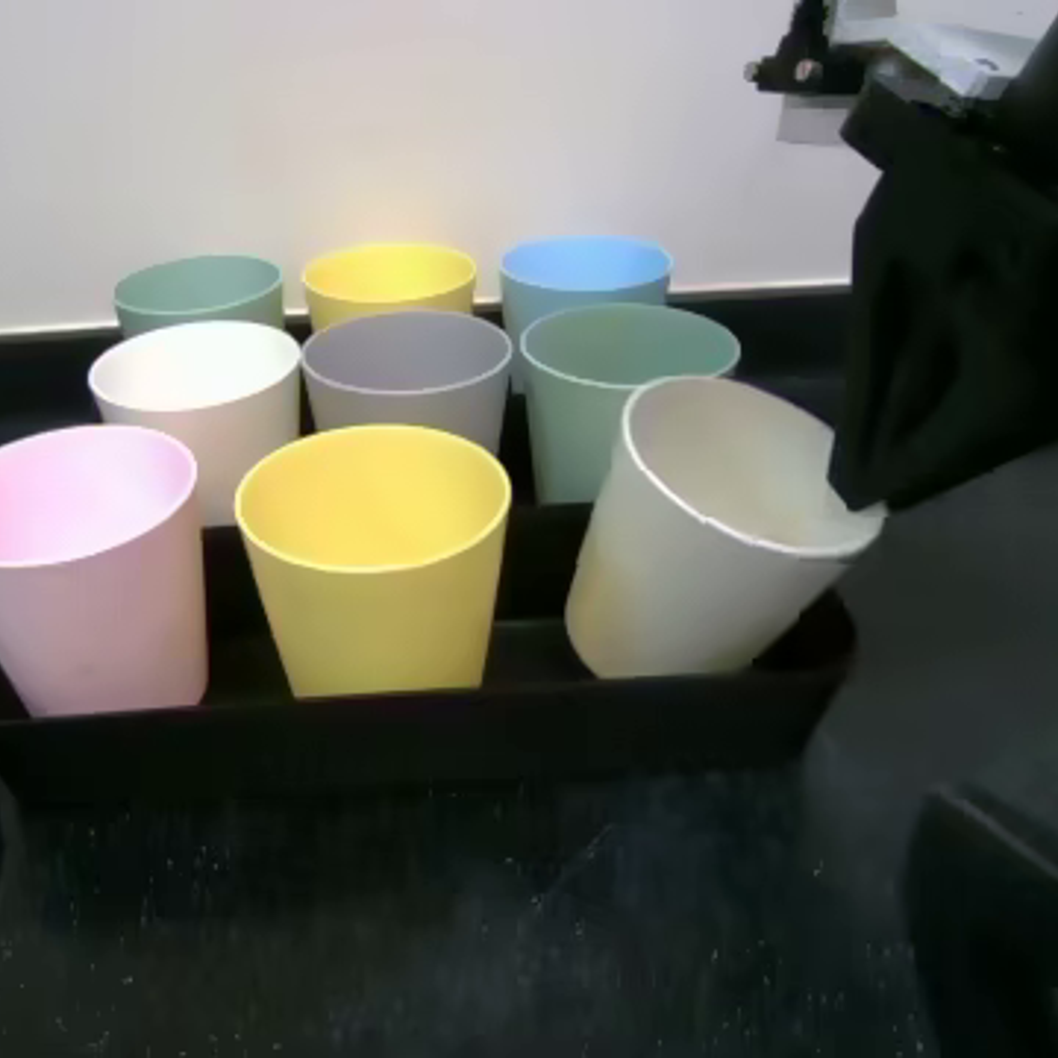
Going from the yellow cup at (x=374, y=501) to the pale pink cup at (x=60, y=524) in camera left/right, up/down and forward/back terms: 10 centimeters left, 1 centimeter down and 1 centimeter forward.
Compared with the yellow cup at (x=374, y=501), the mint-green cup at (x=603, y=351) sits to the right in the photo.
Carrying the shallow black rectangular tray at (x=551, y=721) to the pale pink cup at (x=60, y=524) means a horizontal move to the left in the frame.
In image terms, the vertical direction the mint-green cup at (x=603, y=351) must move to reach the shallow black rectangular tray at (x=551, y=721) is down.
